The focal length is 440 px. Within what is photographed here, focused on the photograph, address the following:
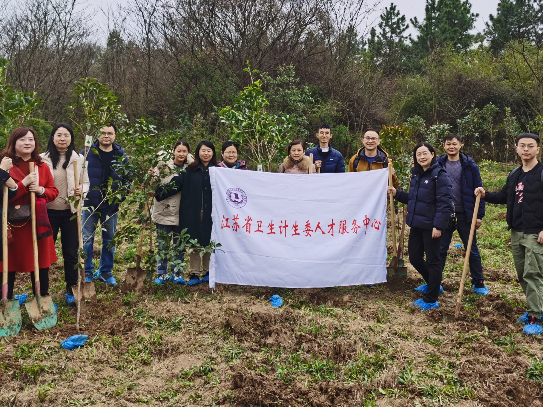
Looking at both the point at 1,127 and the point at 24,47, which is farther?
the point at 24,47

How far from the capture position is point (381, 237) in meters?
4.83

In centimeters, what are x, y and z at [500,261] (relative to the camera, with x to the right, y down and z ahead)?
(328, 84, 619)

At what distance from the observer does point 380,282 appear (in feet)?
16.4

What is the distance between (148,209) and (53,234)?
97 cm

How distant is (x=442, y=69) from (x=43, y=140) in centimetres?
1686

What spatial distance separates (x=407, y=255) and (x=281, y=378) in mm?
3796

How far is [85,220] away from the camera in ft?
16.3

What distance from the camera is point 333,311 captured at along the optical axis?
14.5 ft

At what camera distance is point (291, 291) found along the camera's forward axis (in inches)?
196

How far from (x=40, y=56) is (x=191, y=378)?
1845 centimetres

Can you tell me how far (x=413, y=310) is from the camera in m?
4.39

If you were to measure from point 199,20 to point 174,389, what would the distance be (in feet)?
48.9

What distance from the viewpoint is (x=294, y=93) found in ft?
47.6

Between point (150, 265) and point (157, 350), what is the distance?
122 centimetres

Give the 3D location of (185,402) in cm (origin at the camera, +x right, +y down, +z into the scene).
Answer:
(-58, 135, 298)

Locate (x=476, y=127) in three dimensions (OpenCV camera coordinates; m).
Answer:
(8.90, -3.30, 18.73)

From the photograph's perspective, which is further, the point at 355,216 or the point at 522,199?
the point at 355,216

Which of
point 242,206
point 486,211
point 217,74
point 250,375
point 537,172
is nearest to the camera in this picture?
point 250,375

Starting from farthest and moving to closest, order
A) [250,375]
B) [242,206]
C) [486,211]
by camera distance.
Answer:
[486,211], [242,206], [250,375]

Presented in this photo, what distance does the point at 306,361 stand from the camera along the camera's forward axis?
344 cm

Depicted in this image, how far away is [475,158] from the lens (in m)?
18.7

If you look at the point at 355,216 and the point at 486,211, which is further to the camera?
the point at 486,211
